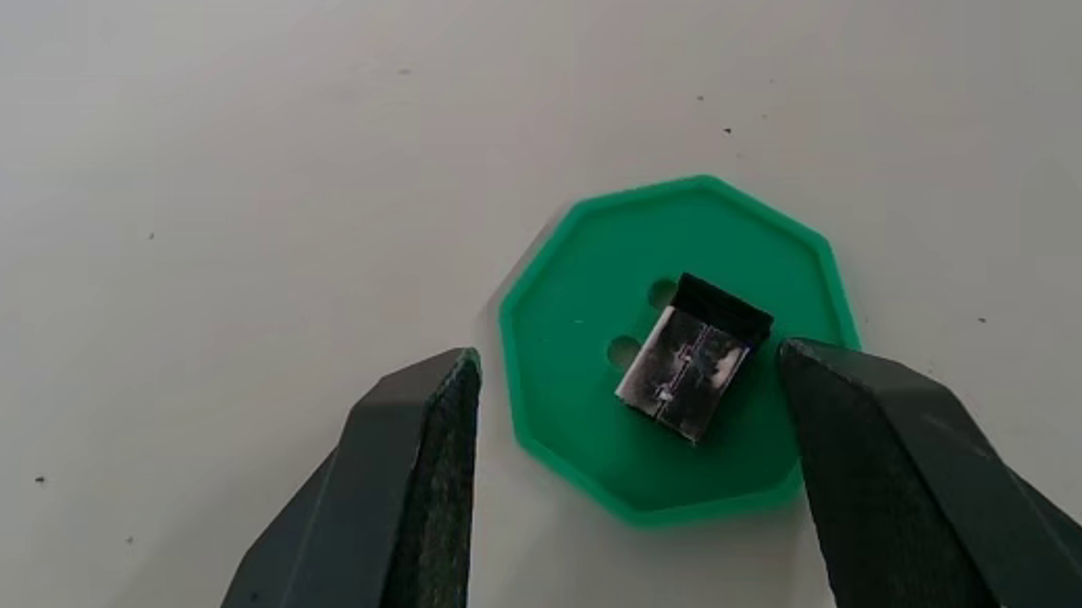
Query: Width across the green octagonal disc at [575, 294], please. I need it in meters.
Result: Around 0.046m across.
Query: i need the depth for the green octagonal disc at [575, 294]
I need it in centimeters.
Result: It's 11.3cm away.
